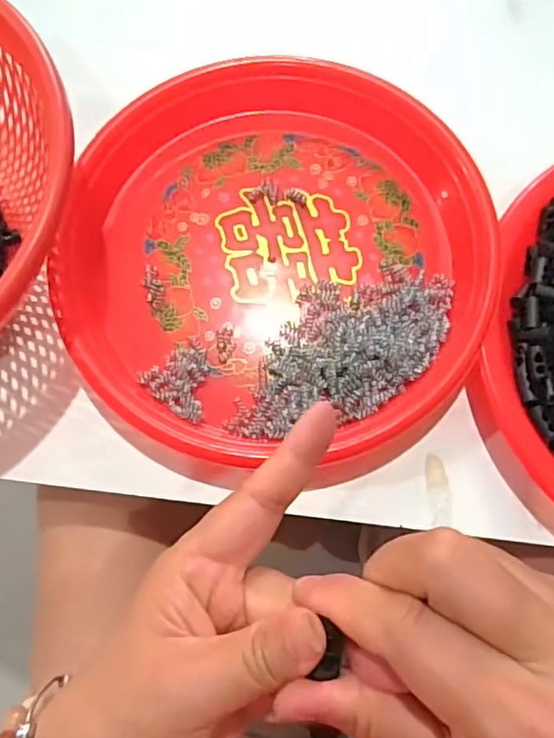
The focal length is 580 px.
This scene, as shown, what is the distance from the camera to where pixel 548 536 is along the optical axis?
32.0cm

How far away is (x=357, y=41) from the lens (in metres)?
0.657

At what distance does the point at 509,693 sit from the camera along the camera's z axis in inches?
5.68

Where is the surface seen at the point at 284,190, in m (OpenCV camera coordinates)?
(0.005, -0.113, 0.371)

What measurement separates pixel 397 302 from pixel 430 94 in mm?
428

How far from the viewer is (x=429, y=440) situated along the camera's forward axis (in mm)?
334

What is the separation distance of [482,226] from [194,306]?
0.573ft

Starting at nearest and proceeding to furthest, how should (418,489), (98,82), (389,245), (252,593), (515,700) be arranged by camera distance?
1. (515,700)
2. (252,593)
3. (418,489)
4. (389,245)
5. (98,82)

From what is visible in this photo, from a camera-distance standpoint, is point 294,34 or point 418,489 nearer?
point 418,489

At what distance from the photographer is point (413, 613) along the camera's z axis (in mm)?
159

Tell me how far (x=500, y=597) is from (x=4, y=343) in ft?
1.007

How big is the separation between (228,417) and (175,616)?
14.9 cm

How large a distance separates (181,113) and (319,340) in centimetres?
17.5

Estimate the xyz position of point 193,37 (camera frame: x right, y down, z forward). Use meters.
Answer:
(-0.095, -0.375, 0.662)

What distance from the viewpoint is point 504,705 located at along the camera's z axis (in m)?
0.144

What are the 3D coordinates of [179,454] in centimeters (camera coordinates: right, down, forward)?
(-5.4, 4.8, 31.9)

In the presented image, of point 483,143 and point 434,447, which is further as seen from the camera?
point 483,143

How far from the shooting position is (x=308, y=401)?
327 millimetres

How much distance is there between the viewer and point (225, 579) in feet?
0.657

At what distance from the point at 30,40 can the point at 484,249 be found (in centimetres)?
26.7

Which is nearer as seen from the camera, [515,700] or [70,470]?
[515,700]

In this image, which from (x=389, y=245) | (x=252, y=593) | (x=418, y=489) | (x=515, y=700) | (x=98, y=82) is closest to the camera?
(x=515, y=700)

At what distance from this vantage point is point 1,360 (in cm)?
34.5
